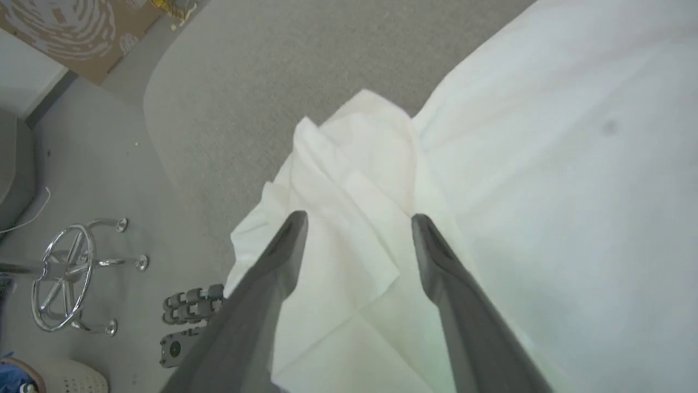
### Estimate the camera's range to the point at x=607, y=137. In inches, please.
4.3

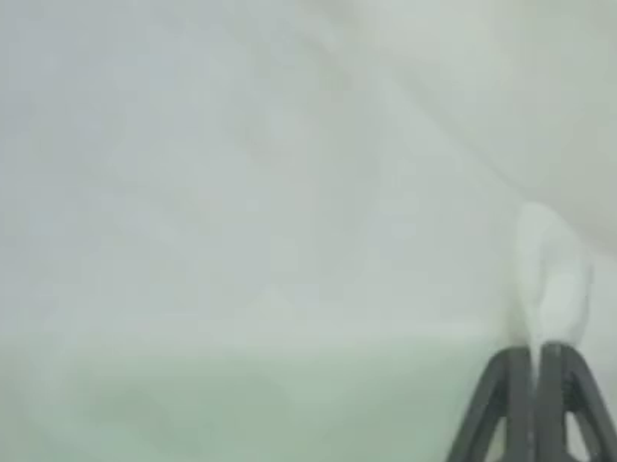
### Estimate the camera's range to the point at x=487, y=82. In inches, please.
6.9

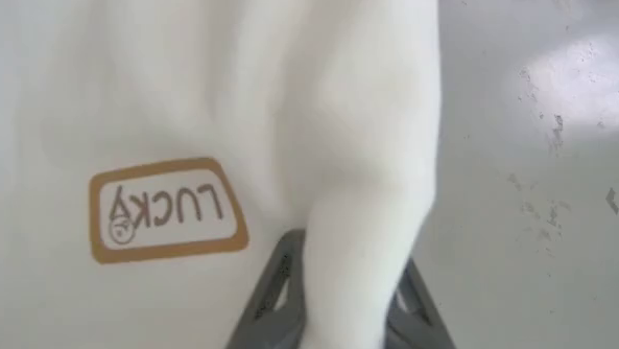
### Estimate the camera's range to the point at x=468, y=321. In inches, please.
31.3

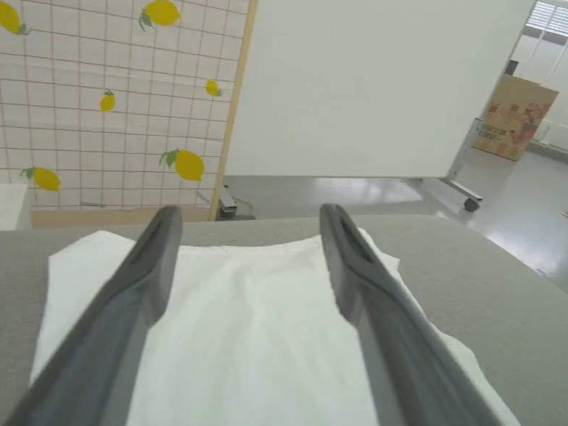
### Estimate the camera's range to the point at x=54, y=154. In inches, please.
29.1

